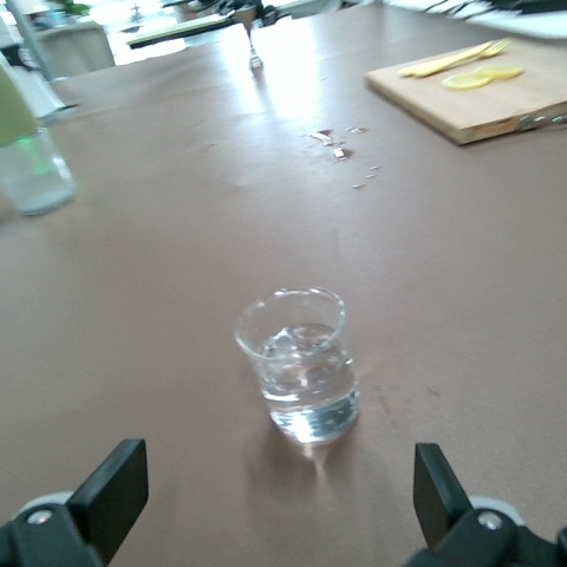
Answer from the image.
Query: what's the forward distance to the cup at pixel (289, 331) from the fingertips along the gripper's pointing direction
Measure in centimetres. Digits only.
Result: 7.6
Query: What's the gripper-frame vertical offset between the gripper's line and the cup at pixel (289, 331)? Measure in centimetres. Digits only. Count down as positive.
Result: -2.8
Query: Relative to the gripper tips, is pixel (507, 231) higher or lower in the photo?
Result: higher
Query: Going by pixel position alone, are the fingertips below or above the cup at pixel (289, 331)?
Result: below
